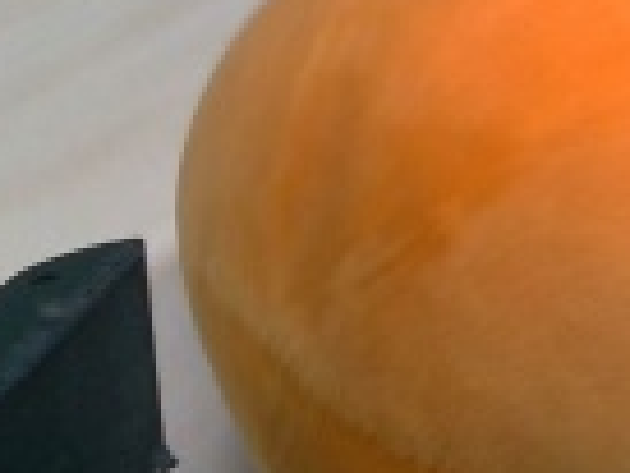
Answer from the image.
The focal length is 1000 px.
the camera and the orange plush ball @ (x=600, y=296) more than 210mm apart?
no
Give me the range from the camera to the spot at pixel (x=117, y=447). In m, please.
approx. 0.093m
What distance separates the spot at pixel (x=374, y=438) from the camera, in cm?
approx. 10.5cm
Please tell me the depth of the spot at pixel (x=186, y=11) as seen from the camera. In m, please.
approx. 0.281m
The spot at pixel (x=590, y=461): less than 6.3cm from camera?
no
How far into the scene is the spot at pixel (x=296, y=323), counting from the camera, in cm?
approx. 11.1cm
